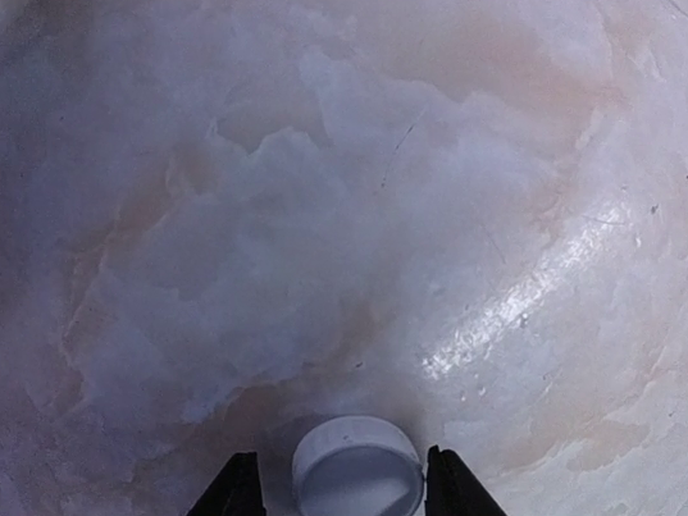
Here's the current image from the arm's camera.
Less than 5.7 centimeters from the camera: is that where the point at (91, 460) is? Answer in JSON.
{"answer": false}

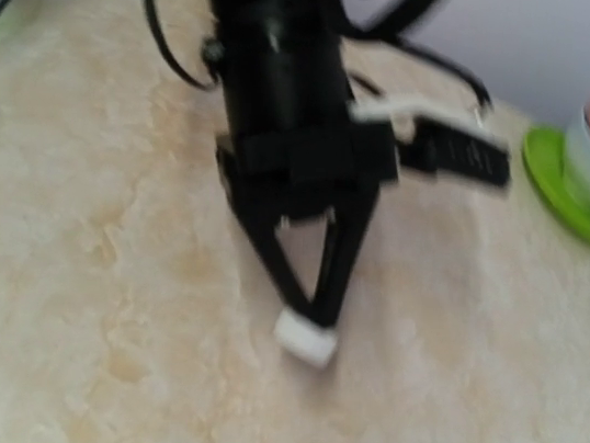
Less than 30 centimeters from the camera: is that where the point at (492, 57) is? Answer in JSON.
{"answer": false}

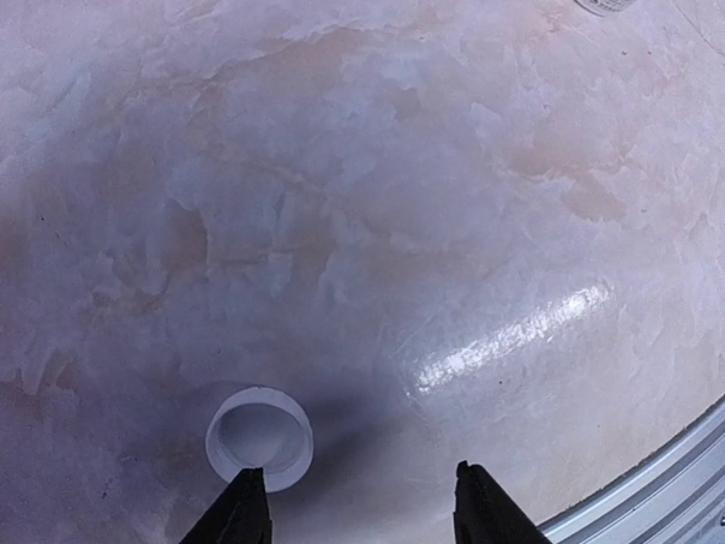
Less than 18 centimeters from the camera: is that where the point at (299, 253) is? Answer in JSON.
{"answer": true}

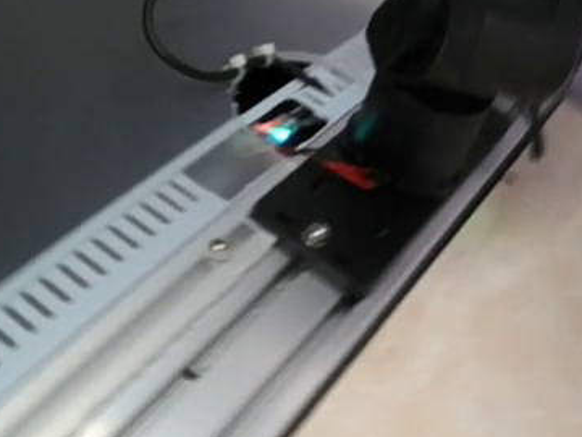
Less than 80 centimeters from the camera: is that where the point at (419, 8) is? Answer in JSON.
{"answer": true}

